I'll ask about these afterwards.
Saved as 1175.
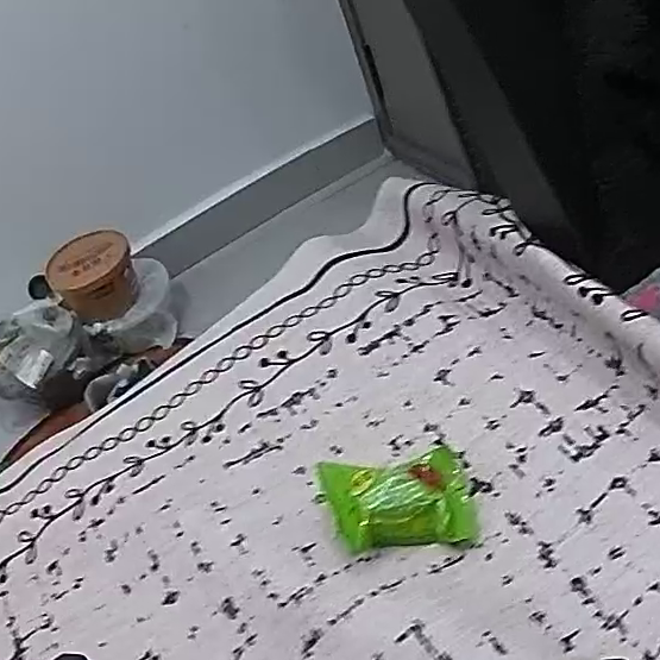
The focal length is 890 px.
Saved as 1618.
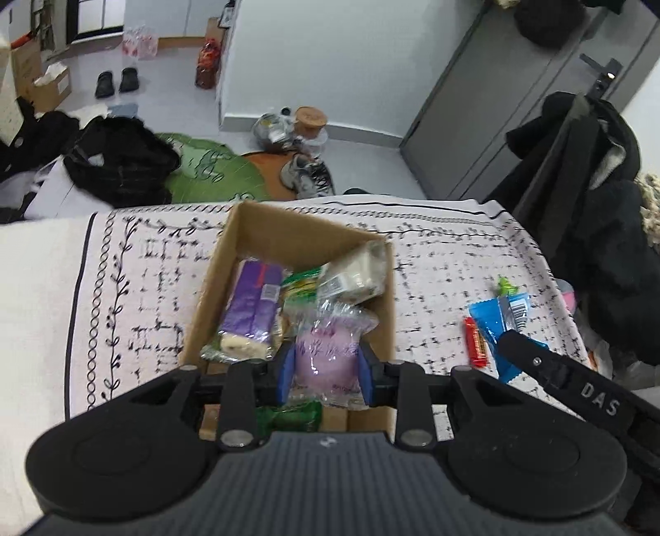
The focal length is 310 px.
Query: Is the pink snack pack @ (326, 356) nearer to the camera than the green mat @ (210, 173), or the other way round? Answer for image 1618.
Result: The pink snack pack, by the look of it.
